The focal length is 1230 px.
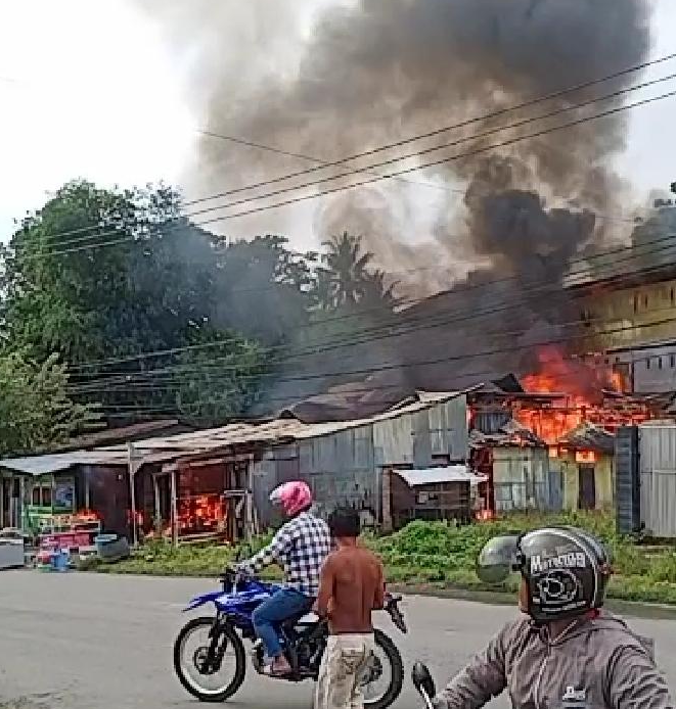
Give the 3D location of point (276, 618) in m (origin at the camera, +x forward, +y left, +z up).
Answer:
(7.82, 0.39, -1.68)

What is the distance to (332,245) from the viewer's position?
47.6 m

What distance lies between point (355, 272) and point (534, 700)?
45.1 metres

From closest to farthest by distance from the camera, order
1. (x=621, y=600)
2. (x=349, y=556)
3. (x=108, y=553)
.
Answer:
(x=349, y=556), (x=621, y=600), (x=108, y=553)

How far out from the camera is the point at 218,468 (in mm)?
29441

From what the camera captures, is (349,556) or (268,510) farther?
(268,510)

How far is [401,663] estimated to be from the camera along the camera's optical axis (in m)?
7.99

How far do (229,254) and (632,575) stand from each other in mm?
29483

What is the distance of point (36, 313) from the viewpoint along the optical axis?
41.3 meters

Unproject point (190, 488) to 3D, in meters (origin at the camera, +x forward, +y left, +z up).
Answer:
(29.63, 3.55, -3.24)

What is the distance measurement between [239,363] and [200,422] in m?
2.33

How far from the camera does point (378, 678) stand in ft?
26.2

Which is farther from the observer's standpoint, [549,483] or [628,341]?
[628,341]

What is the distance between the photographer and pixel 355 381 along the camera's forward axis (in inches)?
1708

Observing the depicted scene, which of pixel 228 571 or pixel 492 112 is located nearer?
pixel 228 571

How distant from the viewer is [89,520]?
29.2m

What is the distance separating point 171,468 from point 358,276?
2127cm

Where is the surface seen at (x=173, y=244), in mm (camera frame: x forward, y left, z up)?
(39990, 5351, 3573)

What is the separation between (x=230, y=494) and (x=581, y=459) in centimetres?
1029

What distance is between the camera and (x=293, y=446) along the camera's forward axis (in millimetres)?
28906

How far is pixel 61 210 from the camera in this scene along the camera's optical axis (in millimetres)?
39377

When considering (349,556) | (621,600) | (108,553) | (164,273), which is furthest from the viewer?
(164,273)

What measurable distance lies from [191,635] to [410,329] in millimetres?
36040
